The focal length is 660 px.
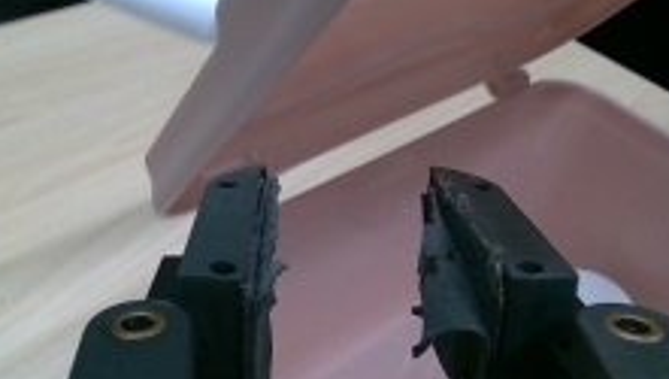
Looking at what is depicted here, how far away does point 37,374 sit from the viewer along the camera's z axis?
0.292 metres

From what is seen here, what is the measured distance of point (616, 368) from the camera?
0.212 feet

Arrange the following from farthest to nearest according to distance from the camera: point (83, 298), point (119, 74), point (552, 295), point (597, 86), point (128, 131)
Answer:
point (597, 86)
point (119, 74)
point (128, 131)
point (83, 298)
point (552, 295)

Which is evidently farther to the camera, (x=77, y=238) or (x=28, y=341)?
(x=77, y=238)

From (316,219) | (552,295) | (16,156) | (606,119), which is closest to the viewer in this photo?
(552,295)

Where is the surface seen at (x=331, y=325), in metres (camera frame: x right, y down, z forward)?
(-0.002, 0.066, 0.317)

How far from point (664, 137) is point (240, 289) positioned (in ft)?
0.852

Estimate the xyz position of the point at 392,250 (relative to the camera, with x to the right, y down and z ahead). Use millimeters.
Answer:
(26, 28, 306)

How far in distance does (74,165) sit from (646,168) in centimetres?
31.2

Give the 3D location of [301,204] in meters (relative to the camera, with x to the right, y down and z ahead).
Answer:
(-0.012, 0.005, 0.229)

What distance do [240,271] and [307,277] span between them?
192 millimetres

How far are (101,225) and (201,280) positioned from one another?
311 millimetres

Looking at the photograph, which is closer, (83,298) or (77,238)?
(83,298)

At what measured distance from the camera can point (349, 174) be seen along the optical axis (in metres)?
0.240

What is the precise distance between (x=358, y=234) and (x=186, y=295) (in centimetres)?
20.1

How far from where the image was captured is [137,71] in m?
0.477

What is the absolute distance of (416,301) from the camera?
1.173 feet

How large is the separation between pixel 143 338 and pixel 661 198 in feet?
0.917

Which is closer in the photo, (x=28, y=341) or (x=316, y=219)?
(x=316, y=219)

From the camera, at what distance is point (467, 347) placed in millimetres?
82

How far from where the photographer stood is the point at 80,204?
1.220 feet

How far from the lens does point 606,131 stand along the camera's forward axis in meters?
0.302

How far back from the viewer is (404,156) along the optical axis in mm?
259
